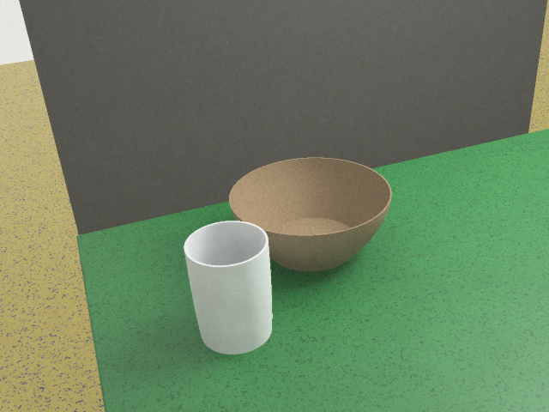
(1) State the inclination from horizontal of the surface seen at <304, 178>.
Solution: 66°.
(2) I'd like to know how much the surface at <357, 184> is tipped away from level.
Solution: 67°.
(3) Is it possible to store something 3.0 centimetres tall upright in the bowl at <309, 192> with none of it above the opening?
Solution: Yes.
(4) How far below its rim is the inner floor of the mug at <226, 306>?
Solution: 9.8 centimetres.
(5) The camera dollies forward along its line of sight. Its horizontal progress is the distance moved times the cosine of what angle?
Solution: 29°.
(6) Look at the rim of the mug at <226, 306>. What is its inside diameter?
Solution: 7.2 centimetres.
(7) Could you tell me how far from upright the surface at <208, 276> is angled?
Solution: 0°.
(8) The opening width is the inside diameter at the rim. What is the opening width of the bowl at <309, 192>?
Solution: 17.8 centimetres.
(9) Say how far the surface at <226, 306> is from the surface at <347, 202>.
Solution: 26.7 centimetres.
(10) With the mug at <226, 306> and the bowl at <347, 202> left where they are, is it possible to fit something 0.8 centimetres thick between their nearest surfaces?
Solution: Yes.
